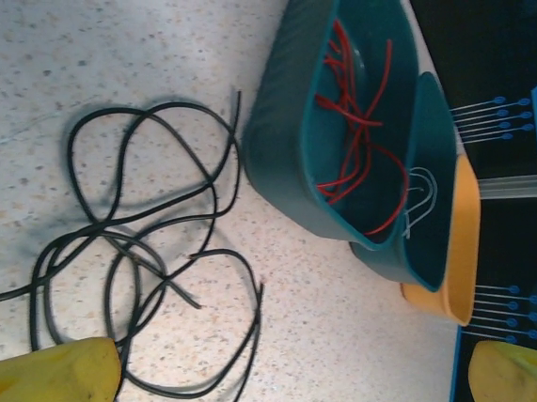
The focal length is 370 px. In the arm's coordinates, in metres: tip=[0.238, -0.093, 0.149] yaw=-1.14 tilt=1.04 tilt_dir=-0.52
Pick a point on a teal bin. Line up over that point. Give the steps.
Teal bin: pixel (292, 143)
Where the gripper would land: (62, 302)
Offset right in the picture ~ 0.106 m
Offset up in the picture ~ 0.092 m
Picture right, in the arm's axes = (cos(yaw), sin(yaw)) = (cos(-1.14), sin(-1.14)) = (0.418, -0.909)
Picture up, in the arm's axes = (-sin(yaw), cos(yaw)) = (0.909, 0.418)
Move = offset right * picture right + offset up * picture up = 0.106 * (0.418, -0.909) + 0.092 * (0.909, 0.418) = (0.128, -0.058) m
Goal = tip + move = (0.238, -0.093) + (0.128, -0.058) = (0.366, -0.151) m
Distance to move = sqrt(0.128**2 + (-0.058)**2) = 0.141 m
Lined up already (within 0.02 m)? 0.141 >= 0.02, so no
